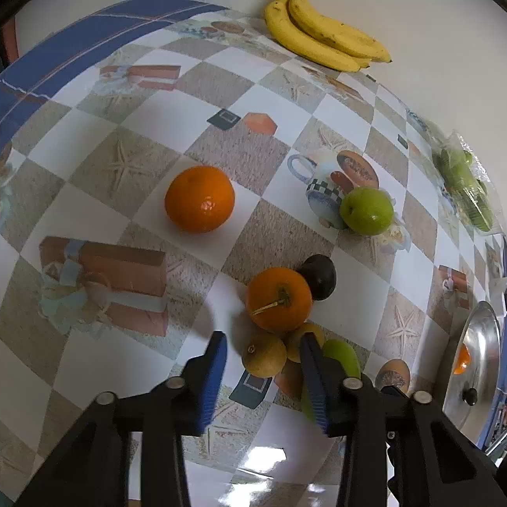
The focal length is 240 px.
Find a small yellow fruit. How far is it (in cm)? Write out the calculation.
Position in the image: (264, 356)
Edges: (254, 375), (277, 336)
Apparent span = √((277 - 254)² + (375 - 336)²) = 45 px
Real span ≈ 2.4 cm
Distance = focal length × real span / apparent span = 240 × 2.4 / 45 = 12.8 cm
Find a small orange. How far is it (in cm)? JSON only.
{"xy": [199, 199], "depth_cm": 11.5}
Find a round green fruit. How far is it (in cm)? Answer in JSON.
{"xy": [366, 210], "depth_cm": 15.4}
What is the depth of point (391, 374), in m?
0.174
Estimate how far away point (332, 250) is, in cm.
17.4
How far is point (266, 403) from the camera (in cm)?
13.6
